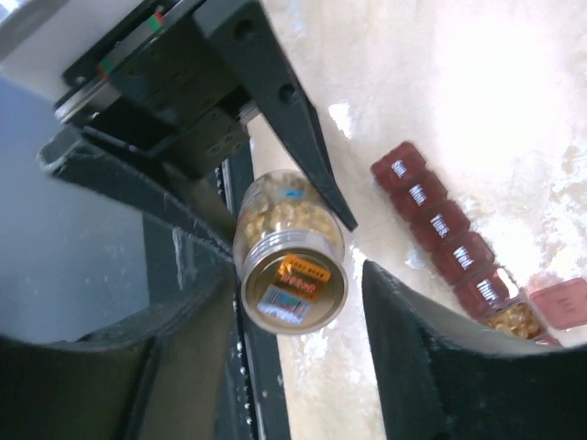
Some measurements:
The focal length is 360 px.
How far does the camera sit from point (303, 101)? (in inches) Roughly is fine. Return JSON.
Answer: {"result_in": 6}
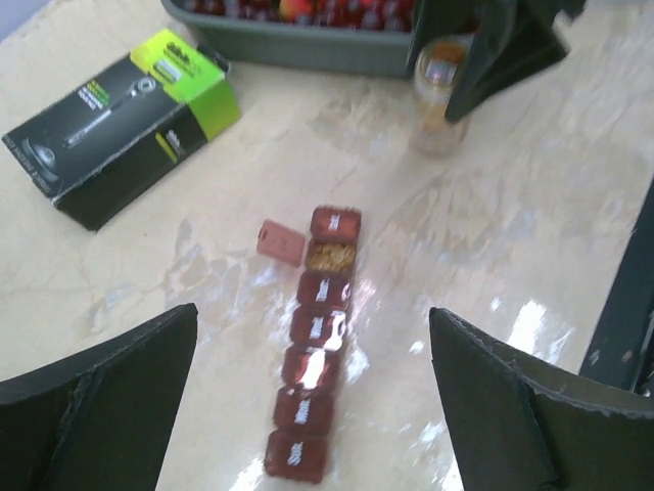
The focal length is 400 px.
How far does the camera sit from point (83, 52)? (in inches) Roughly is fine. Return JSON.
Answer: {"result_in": 18}
